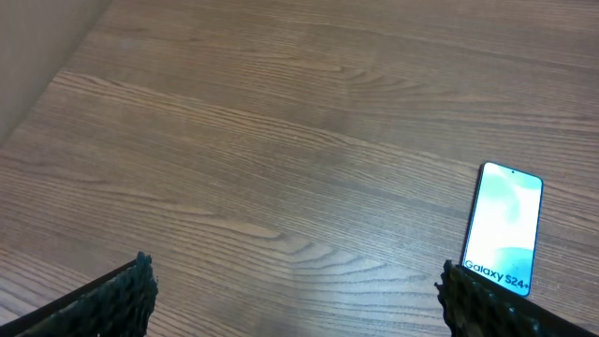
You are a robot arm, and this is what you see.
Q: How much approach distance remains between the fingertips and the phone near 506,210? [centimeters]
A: around 24.7 cm
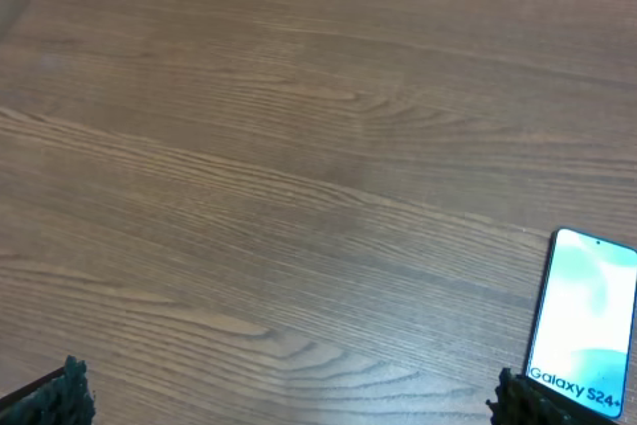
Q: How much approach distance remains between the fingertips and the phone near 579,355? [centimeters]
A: around 20.9 cm
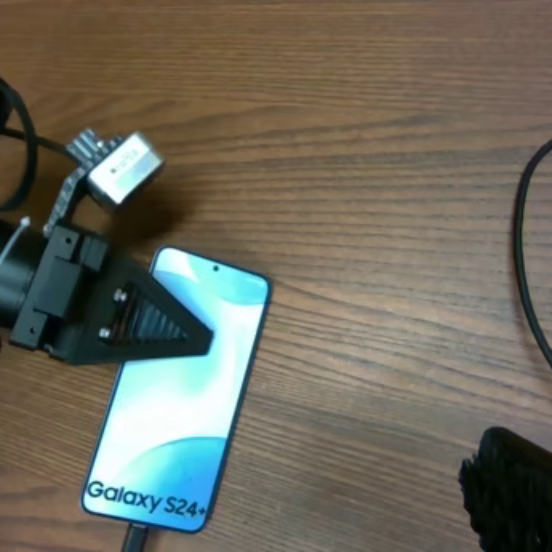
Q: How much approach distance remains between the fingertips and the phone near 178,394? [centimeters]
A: around 17.9 cm
